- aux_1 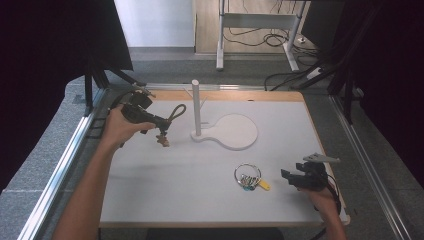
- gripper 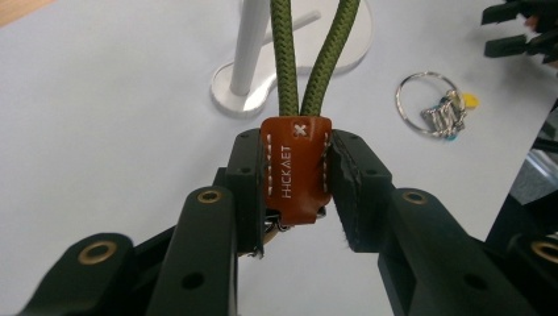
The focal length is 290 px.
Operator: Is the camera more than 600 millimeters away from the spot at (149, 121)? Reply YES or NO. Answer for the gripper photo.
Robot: NO
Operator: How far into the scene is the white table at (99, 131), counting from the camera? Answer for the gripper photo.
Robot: 257 millimeters
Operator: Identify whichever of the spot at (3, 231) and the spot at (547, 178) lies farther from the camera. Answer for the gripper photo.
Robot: the spot at (547, 178)
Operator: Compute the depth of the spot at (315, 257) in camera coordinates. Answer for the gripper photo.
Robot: 272 millimeters
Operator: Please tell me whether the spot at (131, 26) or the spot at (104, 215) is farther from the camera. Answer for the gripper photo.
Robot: the spot at (131, 26)
